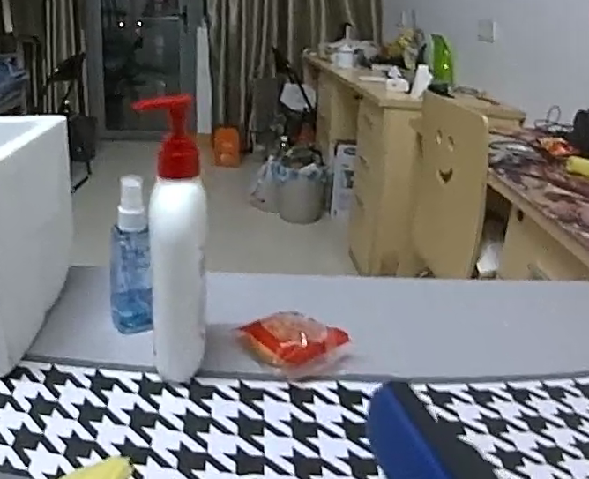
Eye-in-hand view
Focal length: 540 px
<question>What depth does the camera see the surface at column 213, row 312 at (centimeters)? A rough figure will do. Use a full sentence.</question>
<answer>The distance between the lens and the surface at column 213, row 312 is 46cm.</answer>
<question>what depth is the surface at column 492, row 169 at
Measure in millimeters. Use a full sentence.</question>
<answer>The surface at column 492, row 169 is at a depth of 993mm.</answer>
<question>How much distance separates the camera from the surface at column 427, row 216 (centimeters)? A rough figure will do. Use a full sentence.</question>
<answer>Looking through the camera, the surface at column 427, row 216 is about 130cm away.</answer>
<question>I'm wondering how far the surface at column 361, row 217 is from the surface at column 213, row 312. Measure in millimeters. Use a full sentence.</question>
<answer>The Euclidean distance from the surface at column 213, row 312 to the surface at column 361, row 217 measures 1677mm.</answer>
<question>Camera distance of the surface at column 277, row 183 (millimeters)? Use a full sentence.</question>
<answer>The surface at column 277, row 183 appears at a camera distance of 2598mm.</answer>
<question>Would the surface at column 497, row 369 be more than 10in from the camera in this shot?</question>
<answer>Yes.</answer>
